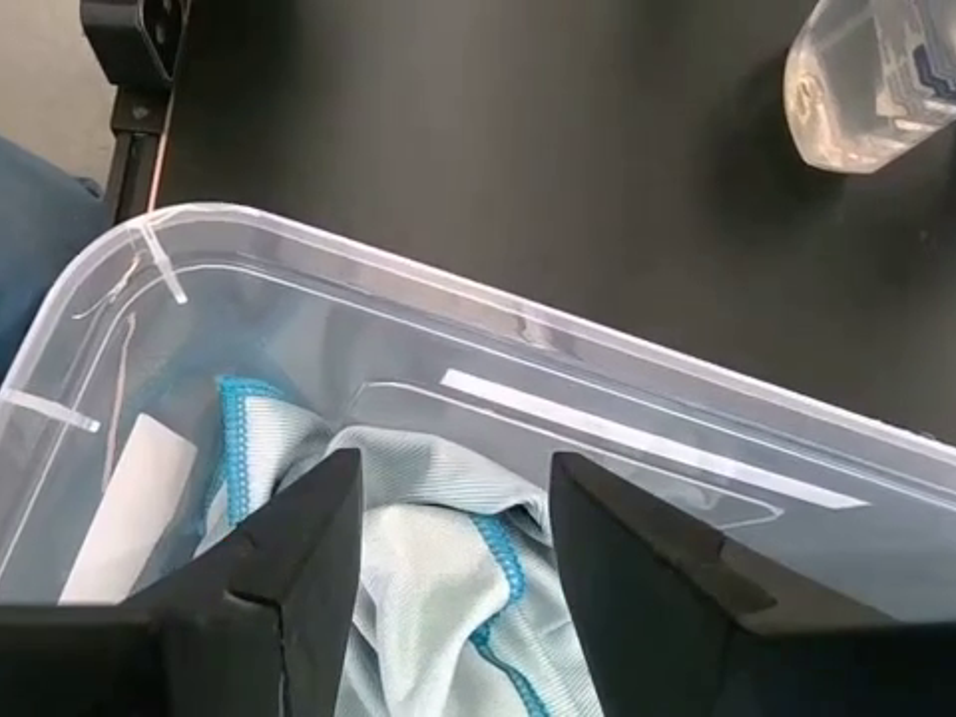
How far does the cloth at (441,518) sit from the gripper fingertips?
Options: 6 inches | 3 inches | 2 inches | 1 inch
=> 3 inches
